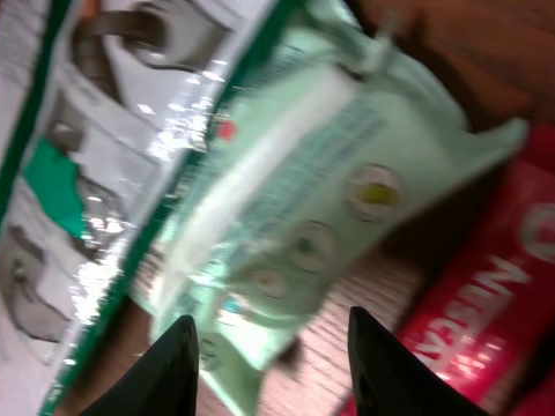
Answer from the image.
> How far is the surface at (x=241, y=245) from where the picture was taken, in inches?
Approx. 3.8 in.
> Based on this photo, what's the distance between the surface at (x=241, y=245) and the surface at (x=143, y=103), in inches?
Approx. 1.9 in.
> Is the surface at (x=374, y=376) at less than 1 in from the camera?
No.
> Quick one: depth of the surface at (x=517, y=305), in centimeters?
Approx. 9.6 cm.
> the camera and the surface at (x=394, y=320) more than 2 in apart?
Yes.
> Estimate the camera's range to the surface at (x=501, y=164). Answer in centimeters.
Approx. 10.4 cm.
